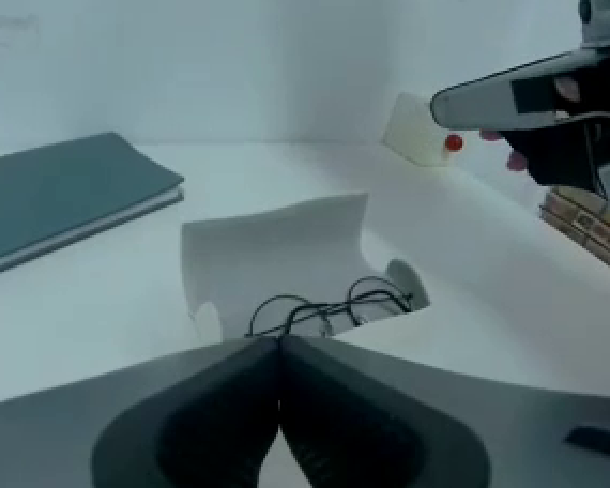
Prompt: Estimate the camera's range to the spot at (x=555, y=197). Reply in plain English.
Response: 36.4 inches from the camera.

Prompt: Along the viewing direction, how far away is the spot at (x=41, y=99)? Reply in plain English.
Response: 10.6 inches.

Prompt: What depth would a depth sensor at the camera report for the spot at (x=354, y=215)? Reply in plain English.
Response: 14.1 inches.

